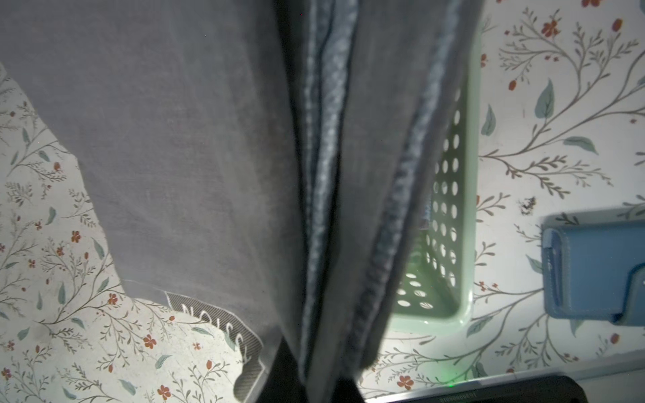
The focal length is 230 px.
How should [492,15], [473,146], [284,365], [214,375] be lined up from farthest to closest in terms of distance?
[214,375], [492,15], [473,146], [284,365]

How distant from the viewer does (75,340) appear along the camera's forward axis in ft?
1.063

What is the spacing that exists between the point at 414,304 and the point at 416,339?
0.100 m

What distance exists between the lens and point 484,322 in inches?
8.73

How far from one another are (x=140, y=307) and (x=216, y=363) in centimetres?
12.5

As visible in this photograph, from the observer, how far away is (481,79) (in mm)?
216

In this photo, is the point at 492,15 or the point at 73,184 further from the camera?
the point at 73,184

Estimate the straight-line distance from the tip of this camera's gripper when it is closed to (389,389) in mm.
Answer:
220

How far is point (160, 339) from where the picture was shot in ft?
0.973

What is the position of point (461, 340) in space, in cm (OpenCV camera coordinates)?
(14.8, 13.3, 22.6)

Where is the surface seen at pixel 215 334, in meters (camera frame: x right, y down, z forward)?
(-0.122, 0.158, 0.280)

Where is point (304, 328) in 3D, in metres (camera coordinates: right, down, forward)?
(-0.003, 0.035, 0.066)

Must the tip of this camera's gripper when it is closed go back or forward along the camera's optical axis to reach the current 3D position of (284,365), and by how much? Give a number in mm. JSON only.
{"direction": "back", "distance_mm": 29}

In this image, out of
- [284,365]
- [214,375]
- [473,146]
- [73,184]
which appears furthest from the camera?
[73,184]

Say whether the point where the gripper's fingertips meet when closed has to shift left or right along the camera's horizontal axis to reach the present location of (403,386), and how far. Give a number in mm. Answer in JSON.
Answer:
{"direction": "right", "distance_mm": 94}

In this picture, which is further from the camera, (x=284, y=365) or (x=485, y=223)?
(x=485, y=223)

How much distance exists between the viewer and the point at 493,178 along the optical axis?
0.707ft

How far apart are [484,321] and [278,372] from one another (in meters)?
0.247

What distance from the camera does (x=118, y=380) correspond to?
31.3 centimetres

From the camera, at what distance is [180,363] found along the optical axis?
29.2 centimetres

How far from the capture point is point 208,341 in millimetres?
282

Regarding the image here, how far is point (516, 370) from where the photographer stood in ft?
0.717

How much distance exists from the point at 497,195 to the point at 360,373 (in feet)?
0.744

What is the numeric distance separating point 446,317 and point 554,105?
0.207 meters

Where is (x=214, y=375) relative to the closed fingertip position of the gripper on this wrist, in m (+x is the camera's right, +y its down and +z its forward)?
(-0.125, 0.157, 0.187)

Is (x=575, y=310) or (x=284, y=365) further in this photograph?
(x=575, y=310)

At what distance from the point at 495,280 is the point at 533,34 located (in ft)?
0.706
